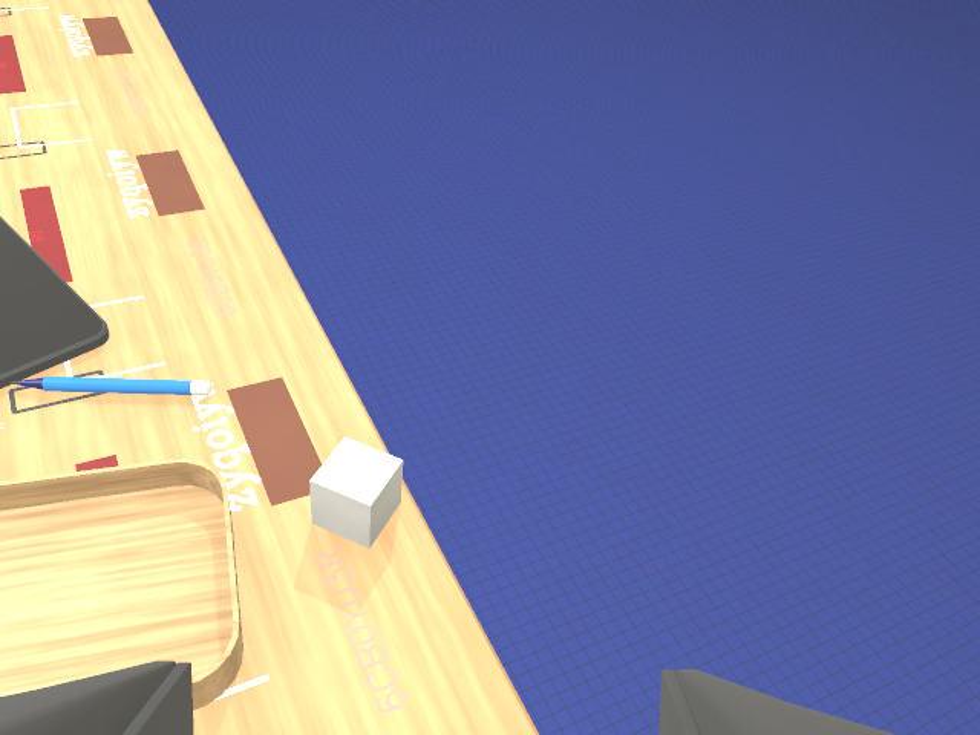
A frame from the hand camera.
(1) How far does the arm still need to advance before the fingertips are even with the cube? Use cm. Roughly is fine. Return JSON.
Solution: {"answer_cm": 23}
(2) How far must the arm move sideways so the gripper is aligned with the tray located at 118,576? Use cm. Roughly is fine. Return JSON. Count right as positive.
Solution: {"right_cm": -14}
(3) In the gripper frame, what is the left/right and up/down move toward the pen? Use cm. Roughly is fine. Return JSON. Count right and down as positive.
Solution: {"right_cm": -17, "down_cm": 0}
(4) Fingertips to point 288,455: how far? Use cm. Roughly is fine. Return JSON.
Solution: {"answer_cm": 29}
